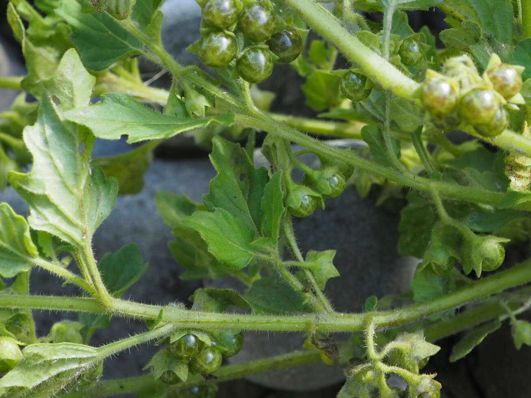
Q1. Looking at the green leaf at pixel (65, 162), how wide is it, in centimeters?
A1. 2.2 centimeters

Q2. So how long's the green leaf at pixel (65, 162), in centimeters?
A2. 4.0 centimeters

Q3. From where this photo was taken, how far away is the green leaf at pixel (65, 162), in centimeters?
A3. 23.8 centimeters

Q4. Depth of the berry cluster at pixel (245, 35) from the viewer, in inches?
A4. 9.1 inches

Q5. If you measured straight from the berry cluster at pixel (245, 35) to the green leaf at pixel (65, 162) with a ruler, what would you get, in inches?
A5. 1.9 inches

